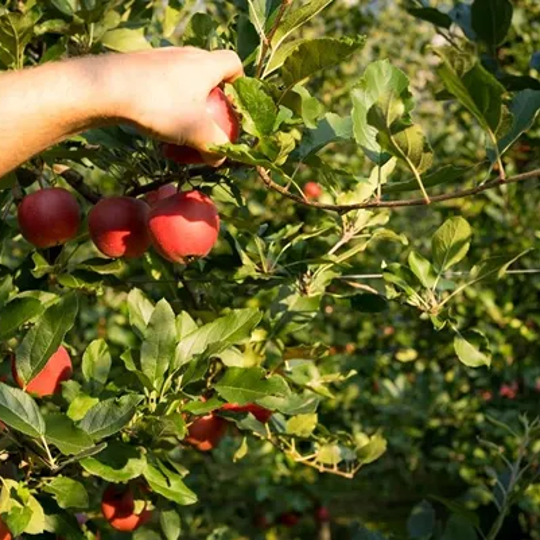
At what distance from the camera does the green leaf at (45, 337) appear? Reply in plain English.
It's roughly 127 centimetres from the lens.
